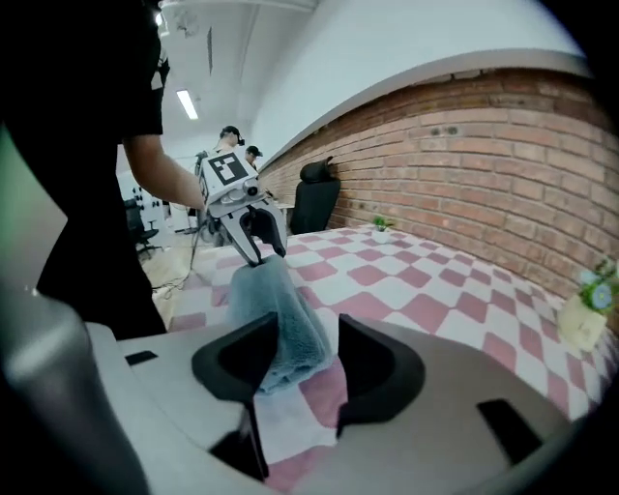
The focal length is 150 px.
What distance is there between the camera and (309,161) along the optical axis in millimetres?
1264

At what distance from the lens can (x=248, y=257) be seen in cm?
20.5

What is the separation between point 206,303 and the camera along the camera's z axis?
20.8 cm

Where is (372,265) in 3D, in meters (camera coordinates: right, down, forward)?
(0.153, 0.049, 0.339)

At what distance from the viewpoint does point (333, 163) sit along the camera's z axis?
38.84 inches

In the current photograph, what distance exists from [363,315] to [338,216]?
923 mm

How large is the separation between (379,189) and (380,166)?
118mm

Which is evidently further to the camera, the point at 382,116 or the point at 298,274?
the point at 382,116

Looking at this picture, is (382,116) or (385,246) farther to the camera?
(382,116)

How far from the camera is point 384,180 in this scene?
66.3 cm

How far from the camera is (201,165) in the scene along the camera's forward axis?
0.178 metres

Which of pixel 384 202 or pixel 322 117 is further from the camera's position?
pixel 322 117

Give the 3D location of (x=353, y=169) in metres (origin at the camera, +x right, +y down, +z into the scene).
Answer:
(0.270, -0.473, 0.832)

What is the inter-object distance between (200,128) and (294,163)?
3.282 m

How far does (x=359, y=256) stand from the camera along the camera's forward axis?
0.389 m

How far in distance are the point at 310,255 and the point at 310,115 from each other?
3.616ft

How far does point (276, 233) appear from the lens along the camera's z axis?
24.3 cm
